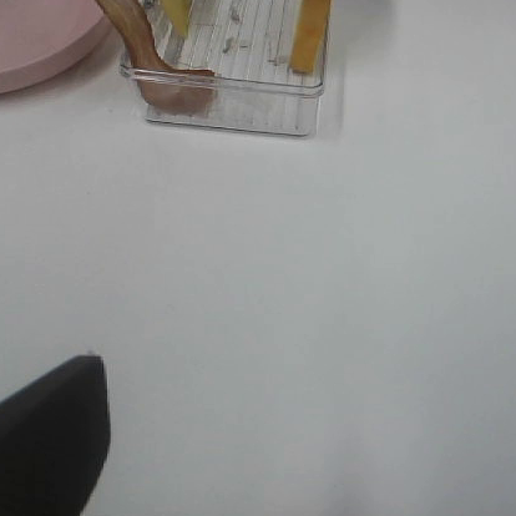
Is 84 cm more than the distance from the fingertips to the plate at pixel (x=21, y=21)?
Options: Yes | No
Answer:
Yes
